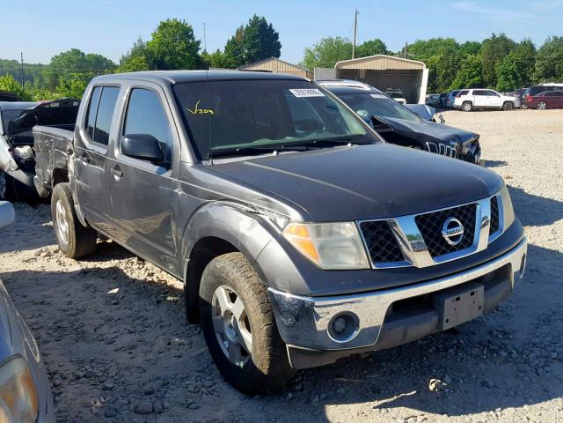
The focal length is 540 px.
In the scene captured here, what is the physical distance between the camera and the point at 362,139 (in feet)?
13.6

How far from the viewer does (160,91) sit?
3891 mm

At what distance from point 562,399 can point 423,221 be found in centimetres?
137

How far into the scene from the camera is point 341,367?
345 centimetres

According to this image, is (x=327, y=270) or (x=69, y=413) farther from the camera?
(x=69, y=413)

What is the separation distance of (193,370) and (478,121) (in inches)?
1051

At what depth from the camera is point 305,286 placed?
2555 millimetres

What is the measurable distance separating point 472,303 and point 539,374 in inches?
34.4

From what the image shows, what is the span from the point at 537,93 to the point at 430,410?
39595 mm

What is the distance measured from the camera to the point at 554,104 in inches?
1457

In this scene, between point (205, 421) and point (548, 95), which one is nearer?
point (205, 421)

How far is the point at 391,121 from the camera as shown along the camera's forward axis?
25.7 feet

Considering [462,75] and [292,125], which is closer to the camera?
[292,125]

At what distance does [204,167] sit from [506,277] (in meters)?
1.93

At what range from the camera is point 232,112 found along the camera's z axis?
3.83 meters

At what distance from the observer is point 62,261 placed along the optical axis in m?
5.82

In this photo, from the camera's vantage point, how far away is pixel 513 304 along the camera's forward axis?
4293mm

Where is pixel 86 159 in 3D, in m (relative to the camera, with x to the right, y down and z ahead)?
(-1.75, -0.47, 4.81)

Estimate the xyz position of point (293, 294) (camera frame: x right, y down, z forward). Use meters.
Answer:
(0.06, 0.40, 2.58)

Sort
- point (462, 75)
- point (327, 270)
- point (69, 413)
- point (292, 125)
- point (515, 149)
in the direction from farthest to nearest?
point (462, 75), point (515, 149), point (292, 125), point (69, 413), point (327, 270)

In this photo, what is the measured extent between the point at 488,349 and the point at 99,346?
8.95 feet

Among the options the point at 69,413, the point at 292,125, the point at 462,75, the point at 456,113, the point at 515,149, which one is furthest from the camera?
the point at 462,75

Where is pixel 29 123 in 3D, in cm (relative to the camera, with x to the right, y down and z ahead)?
(-406, -141, 864)
